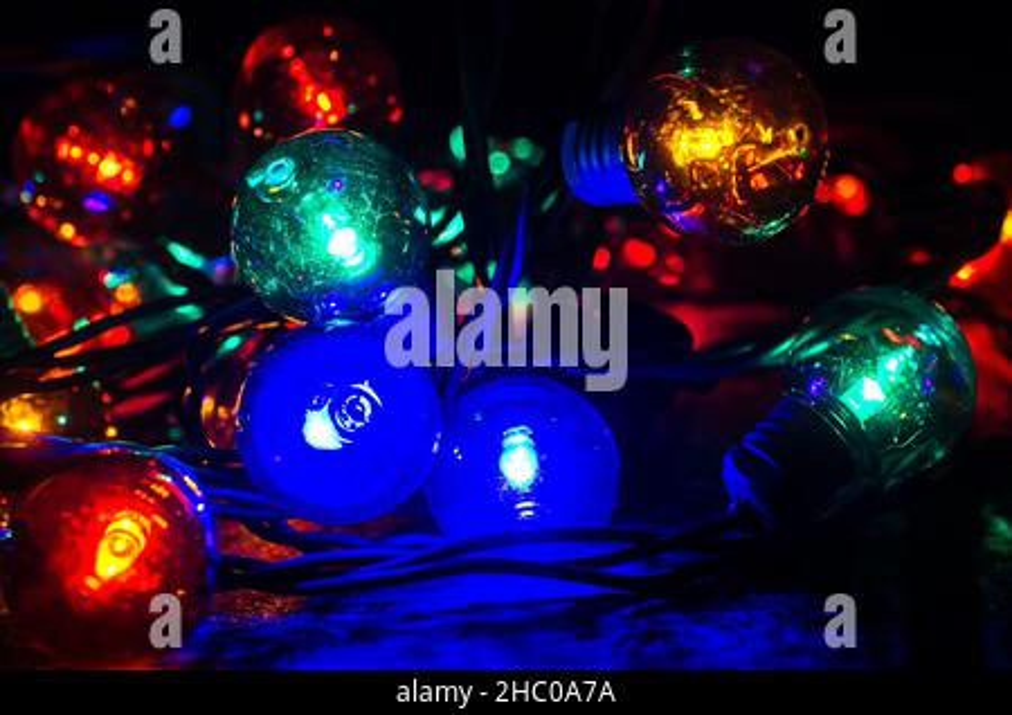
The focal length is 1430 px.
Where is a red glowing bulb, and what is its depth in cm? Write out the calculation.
Position in the image: (315, 79)
Opposite edges: (237, 88), (396, 75)
Span in the image = √((396 - 237)² + (88 - 75)²) = 160 px
Physical span ≈ 3.9 cm
Depth = focal length · physical span / span in the image = 1430 · 3.9 / 160 = 34.9 cm
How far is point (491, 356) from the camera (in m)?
0.304
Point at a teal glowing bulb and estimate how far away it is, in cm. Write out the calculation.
Position in the image: (857, 405)
Opposite edges: (750, 502), (952, 320)
Span in the image = √((952 - 750)² + (502 - 320)²) = 272 px
Physical span ≈ 5.5 cm
Depth = focal length · physical span / span in the image = 1430 · 5.5 / 272 = 28.9 cm
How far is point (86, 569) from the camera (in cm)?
25.1
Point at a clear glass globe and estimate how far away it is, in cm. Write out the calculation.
Position in the image: (725, 140)
Opposite edges: (624, 140), (824, 142)
Span in the image = √((824 - 624)² + (142 - 140)²) = 200 px
Physical span ≈ 4.0 cm
Depth = focal length · physical span / span in the image = 1430 · 4.0 / 200 = 28.6 cm
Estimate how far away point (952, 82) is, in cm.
40.2
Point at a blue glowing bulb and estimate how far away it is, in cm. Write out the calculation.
Position in the image: (338, 426)
Opposite edges: (244, 387), (430, 466)
Span in the image = √((430 - 244)² + (466 - 387)²) = 202 px
Physical span ≈ 3.9 cm
Depth = focal length · physical span / span in the image = 1430 · 3.9 / 202 = 27.6 cm
